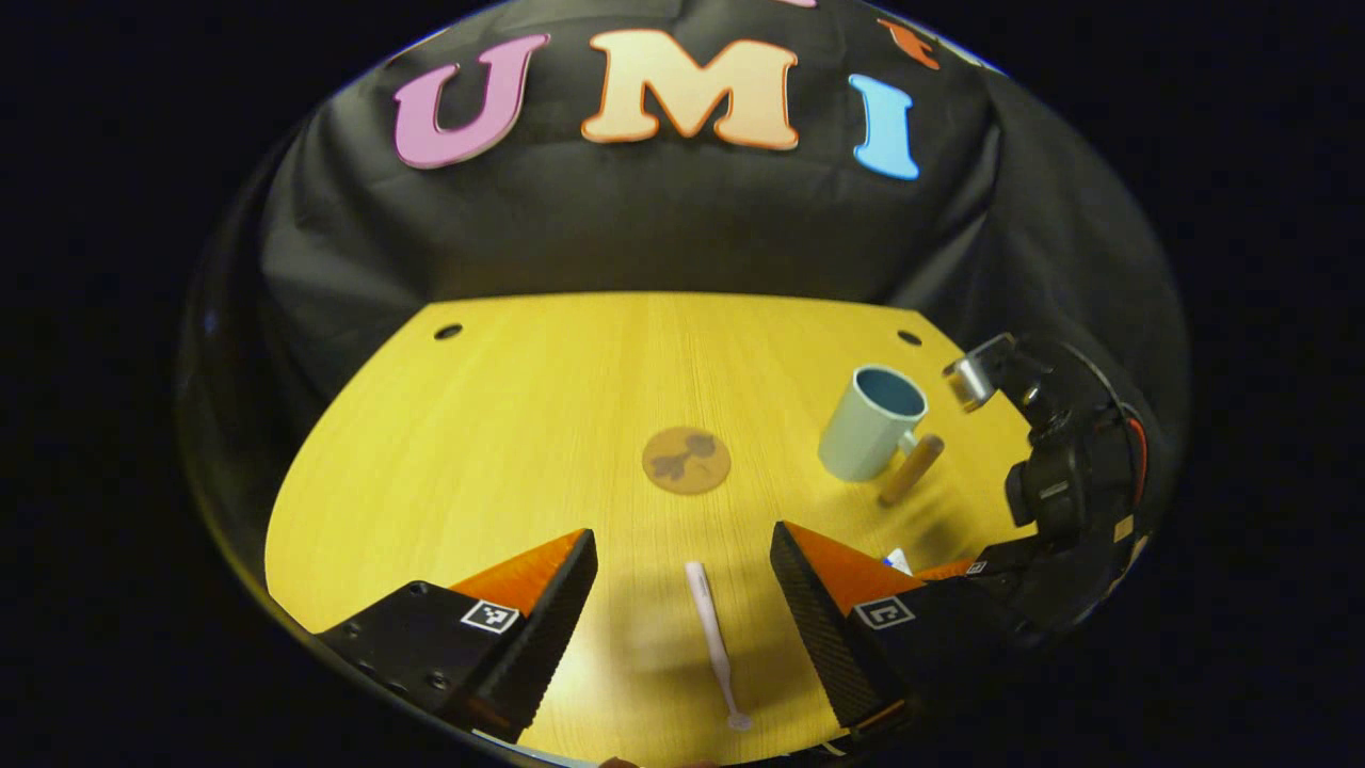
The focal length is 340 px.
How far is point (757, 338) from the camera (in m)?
0.515
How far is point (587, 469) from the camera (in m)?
0.308
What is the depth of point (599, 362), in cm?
44.3
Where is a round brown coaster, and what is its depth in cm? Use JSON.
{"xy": [687, 461], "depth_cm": 32.1}
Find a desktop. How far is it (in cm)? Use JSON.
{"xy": [512, 427], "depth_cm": 34.4}
